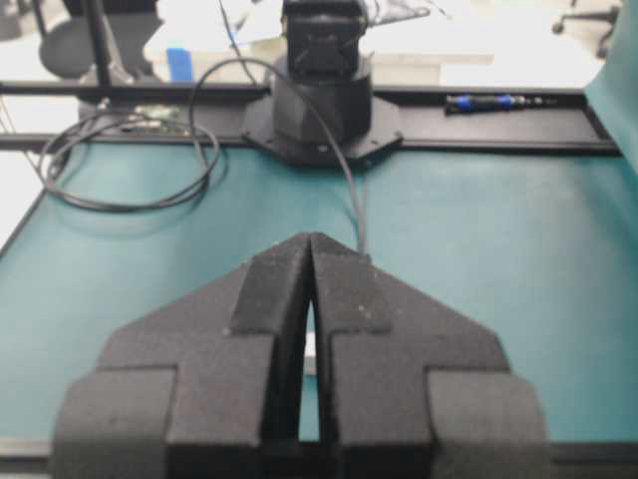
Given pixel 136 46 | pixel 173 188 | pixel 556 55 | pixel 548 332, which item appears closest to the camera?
pixel 548 332

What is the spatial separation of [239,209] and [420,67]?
0.797 meters

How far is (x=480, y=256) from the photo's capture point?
0.566 meters

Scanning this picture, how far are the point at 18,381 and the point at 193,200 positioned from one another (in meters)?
0.260

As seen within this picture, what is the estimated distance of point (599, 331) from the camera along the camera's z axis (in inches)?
19.08

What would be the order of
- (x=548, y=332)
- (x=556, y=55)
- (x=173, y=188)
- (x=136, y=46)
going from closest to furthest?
1. (x=548, y=332)
2. (x=173, y=188)
3. (x=136, y=46)
4. (x=556, y=55)

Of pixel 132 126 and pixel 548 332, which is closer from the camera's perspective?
pixel 548 332

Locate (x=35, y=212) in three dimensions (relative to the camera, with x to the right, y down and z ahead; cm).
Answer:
(-27.1, -3.6, 62.8)

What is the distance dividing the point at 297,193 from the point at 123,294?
216 millimetres

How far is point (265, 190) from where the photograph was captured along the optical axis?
666 millimetres

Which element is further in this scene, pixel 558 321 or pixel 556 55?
pixel 556 55

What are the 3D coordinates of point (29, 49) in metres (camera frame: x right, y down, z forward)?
(-1.320, -0.924, 2.998)

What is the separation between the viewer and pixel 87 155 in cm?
72.6

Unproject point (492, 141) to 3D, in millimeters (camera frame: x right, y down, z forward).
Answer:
(200, -121, 726)

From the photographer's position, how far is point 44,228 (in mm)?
605

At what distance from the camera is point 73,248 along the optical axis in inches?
22.69

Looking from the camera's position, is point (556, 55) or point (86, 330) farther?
point (556, 55)

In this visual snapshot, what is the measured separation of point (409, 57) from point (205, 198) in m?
0.778

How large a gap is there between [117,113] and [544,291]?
0.538 m

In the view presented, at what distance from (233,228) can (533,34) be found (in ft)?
10.624

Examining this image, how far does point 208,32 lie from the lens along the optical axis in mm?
1395

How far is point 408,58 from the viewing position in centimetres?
129.0

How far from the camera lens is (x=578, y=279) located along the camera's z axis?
0.538 m
